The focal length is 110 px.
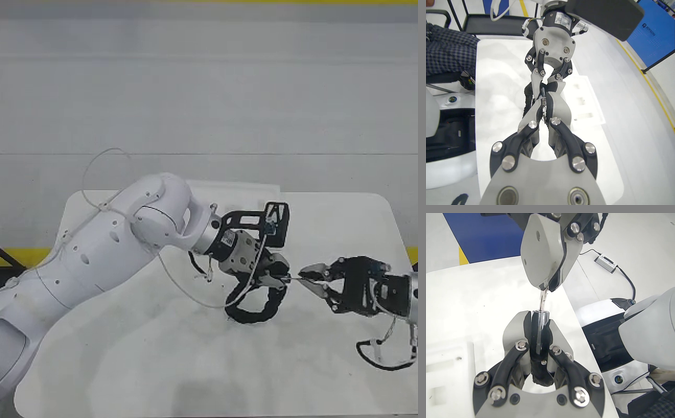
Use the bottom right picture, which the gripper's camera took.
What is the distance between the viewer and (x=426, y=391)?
0.24 meters

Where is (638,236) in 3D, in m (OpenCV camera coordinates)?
(1.589, -1.416, 2.057)

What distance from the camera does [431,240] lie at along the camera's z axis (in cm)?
118.8

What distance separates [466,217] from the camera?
1.237 feet

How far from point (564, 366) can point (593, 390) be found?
22 millimetres

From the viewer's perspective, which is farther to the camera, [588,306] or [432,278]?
[588,306]

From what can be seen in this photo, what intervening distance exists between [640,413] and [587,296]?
41.87 inches

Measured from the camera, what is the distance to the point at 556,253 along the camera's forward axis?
0.241 ft

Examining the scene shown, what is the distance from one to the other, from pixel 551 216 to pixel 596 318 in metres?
0.79

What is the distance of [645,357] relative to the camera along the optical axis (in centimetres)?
34.4

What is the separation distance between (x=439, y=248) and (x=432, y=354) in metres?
1.63

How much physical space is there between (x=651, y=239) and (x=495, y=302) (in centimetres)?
304.0

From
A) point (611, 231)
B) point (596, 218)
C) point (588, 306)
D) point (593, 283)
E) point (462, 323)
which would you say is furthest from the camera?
point (611, 231)

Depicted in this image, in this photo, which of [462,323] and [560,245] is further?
[462,323]

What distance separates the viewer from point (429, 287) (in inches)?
15.25

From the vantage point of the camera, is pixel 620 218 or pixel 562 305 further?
pixel 620 218

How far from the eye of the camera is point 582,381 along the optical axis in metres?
0.07

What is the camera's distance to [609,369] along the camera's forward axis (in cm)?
66.5

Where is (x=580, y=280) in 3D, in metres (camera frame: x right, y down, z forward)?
(0.358, -0.422, 1.388)

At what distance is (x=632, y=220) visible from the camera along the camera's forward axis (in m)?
2.27

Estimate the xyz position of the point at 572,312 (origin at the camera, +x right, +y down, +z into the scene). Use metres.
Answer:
(0.088, -0.012, 0.467)

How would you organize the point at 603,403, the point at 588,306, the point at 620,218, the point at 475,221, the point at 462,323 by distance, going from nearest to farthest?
the point at 603,403 < the point at 462,323 < the point at 475,221 < the point at 588,306 < the point at 620,218

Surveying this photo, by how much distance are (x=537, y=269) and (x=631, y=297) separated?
1.71 meters
